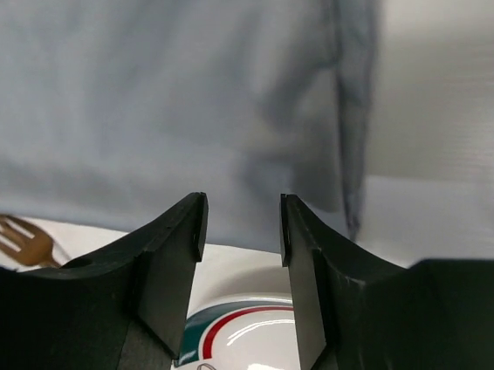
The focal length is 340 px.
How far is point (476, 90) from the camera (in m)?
0.123
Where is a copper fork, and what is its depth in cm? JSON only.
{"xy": [35, 250], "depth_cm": 26.0}
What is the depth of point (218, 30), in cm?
14.2
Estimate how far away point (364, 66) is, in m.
0.132
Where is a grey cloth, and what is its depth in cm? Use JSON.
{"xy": [140, 79], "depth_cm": 16.6}
